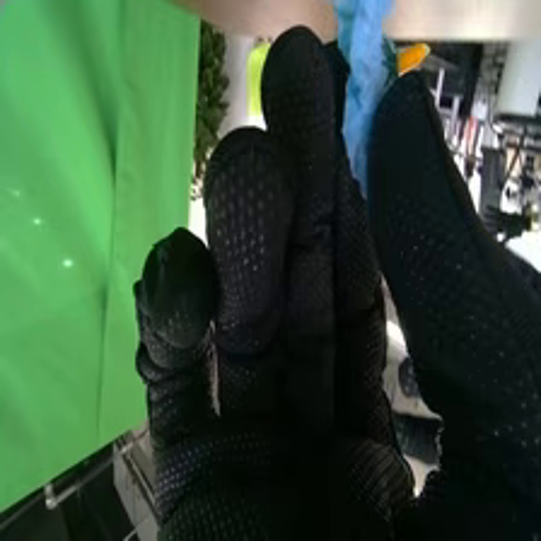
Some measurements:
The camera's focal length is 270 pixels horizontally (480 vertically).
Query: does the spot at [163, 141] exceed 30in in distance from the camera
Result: Yes.
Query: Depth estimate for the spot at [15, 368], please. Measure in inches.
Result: About 39.8in.
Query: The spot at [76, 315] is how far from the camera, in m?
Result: About 1.115m.
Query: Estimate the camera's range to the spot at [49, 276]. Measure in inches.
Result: About 40.6in.
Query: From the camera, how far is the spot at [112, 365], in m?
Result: About 1.246m.
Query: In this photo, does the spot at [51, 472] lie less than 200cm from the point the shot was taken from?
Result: Yes.
